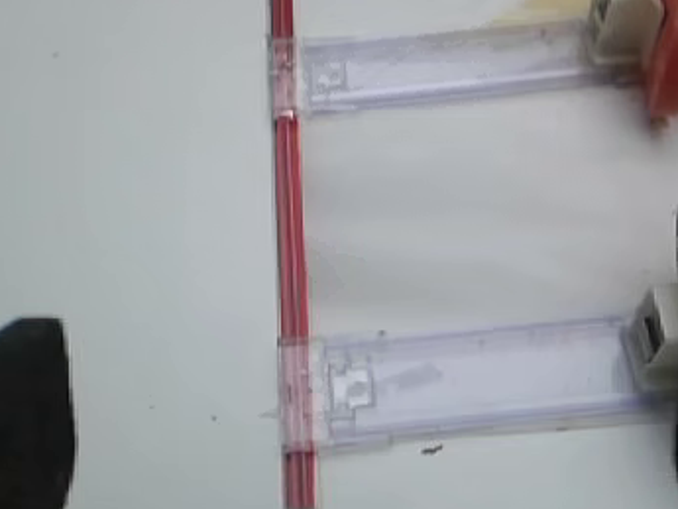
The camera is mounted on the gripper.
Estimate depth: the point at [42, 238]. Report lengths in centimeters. Roughly 37.6 cm.
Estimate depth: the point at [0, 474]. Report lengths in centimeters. Roughly 10.4 cm.
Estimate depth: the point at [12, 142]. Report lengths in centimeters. Roughly 39.8 cm.
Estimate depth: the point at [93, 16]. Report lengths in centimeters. Roughly 42.5 cm.
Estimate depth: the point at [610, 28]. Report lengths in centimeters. Roughly 36.4 cm.
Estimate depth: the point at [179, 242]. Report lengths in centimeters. Roughly 37.0 cm.
